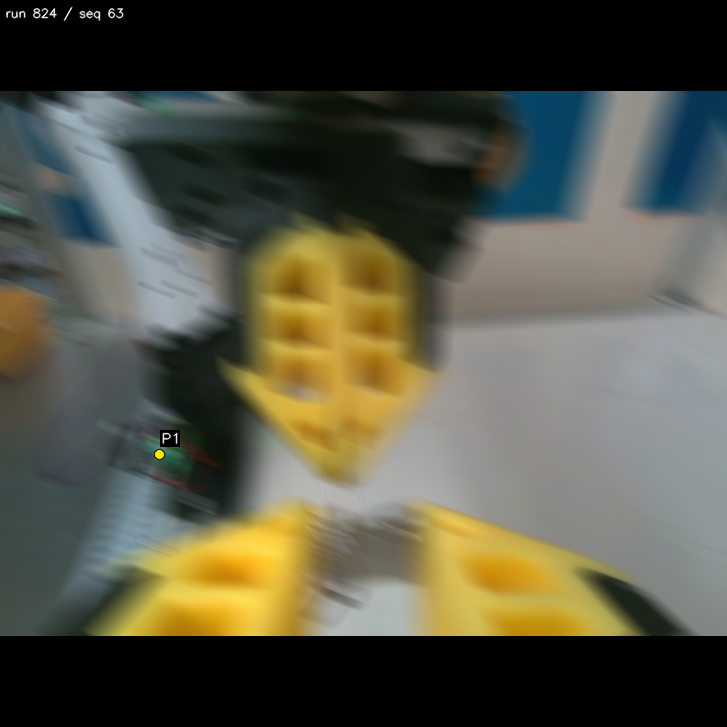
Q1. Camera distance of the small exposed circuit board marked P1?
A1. 452 millimeters

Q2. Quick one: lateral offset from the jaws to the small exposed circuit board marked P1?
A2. Left 209 millimeters

